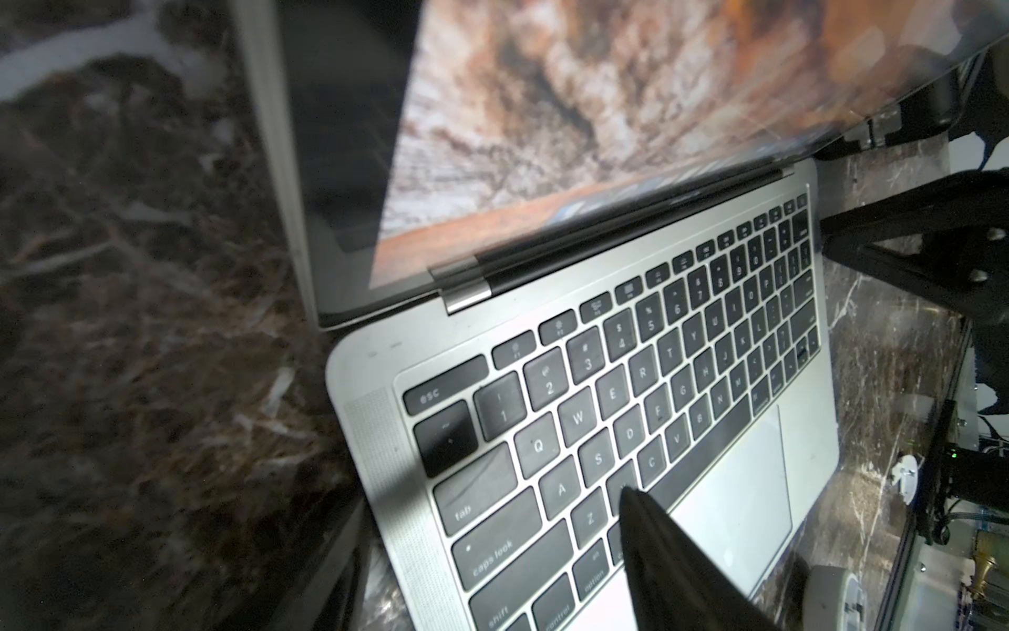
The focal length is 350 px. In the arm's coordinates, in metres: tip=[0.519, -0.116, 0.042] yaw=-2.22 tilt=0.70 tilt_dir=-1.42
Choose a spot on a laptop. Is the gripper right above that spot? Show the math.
Laptop: at (527, 404)
Where the gripper would land: (472, 483)
Error right in the picture ~ 0.021 m
Error up in the picture ~ 0.021 m
Picture right, in the arm's axes = (cos(yaw), sin(yaw)) = (cos(-2.22), sin(-2.22)) = (-0.605, -0.797)
Picture up, in the arm's axes = (-sin(yaw), cos(yaw)) = (0.797, -0.605)
Move = error right * picture right + error up * picture up = 0.021 * (-0.605, -0.797) + 0.021 * (0.797, -0.605) = (0.004, -0.029) m
New position = tip + move = (0.519, -0.116) + (0.004, -0.029) = (0.523, -0.145) m
Length of the move = sqrt(0.004**2 + (-0.029)**2) = 0.029 m
Lined up (within 0.02 m)? 0.029 >= 0.02, so no
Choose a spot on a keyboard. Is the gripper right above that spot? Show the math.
Keyboard: at (611, 399)
Where the gripper would land: (472, 483)
Error right in the picture ~ 0.060 m
Error up in the picture ~ 0.017 m
Picture right, in the arm's axes = (cos(yaw), sin(yaw)) = (cos(-2.22), sin(-2.22)) = (-0.605, -0.797)
Picture up, in the arm's axes = (-sin(yaw), cos(yaw)) = (0.797, -0.605)
Move = error right * picture right + error up * picture up = 0.060 * (-0.605, -0.797) + 0.017 * (0.797, -0.605) = (-0.023, -0.058) m
New position = tip + move = (0.519, -0.116) + (-0.023, -0.058) = (0.496, -0.174) m
Length of the move = sqrt((-0.023)**2 + (-0.058)**2) = 0.062 m
Lined up (within 0.02 m)? 0.062 >= 0.02, so no
